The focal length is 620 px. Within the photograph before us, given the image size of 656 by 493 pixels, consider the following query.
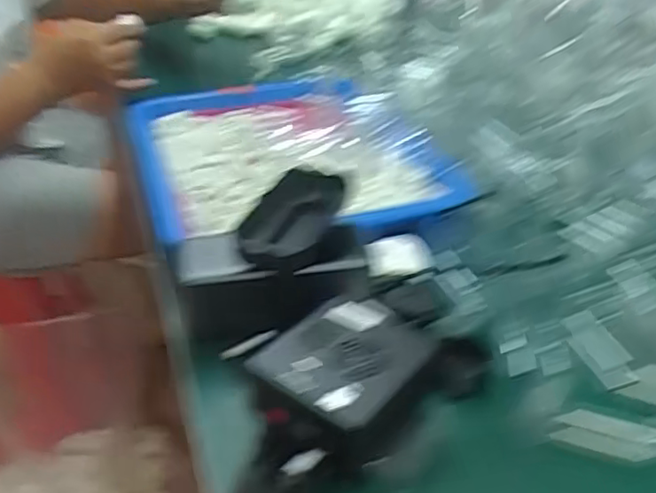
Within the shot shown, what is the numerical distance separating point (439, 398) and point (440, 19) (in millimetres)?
749

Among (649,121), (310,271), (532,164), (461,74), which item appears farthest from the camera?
(461,74)

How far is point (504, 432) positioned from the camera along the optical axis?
342mm

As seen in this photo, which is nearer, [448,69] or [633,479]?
[633,479]

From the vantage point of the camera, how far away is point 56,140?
0.915 metres

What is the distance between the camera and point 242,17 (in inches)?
40.30

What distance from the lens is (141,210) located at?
53.7 cm

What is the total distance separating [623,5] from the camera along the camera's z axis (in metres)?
1.047

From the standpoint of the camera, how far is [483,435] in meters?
0.339

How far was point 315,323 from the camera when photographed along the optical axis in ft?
1.158

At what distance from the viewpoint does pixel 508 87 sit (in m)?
0.775

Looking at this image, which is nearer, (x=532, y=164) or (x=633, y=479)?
(x=633, y=479)

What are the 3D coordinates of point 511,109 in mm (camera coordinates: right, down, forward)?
(210, -156, 707)

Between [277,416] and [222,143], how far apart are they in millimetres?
379

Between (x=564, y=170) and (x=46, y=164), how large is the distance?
696 mm

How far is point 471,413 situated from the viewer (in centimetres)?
35.2

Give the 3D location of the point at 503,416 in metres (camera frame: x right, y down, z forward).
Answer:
(0.098, 0.095, 0.349)

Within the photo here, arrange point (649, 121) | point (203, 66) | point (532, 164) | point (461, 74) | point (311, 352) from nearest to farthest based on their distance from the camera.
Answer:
point (311, 352)
point (532, 164)
point (649, 121)
point (461, 74)
point (203, 66)

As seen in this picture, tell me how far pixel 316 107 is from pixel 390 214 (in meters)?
0.229

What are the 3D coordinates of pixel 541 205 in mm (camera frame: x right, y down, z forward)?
(185, -36, 539)

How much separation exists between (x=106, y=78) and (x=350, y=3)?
1.913 feet

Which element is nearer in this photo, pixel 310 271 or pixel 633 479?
pixel 633 479

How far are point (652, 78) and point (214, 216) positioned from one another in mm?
501
